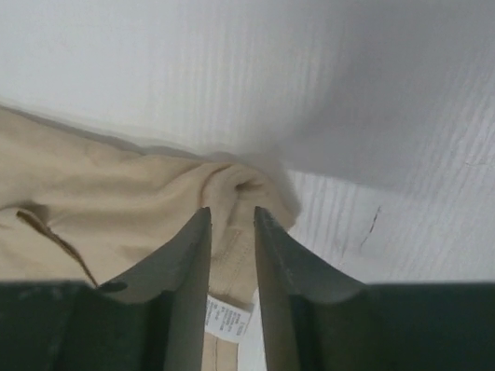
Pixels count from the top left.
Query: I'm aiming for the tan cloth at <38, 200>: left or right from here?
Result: Left
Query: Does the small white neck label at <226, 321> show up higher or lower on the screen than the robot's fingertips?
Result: Lower
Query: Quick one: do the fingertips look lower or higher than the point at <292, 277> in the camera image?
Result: Higher
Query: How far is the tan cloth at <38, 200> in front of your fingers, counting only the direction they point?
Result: 6.4 centimeters
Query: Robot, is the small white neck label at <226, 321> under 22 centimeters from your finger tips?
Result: Yes
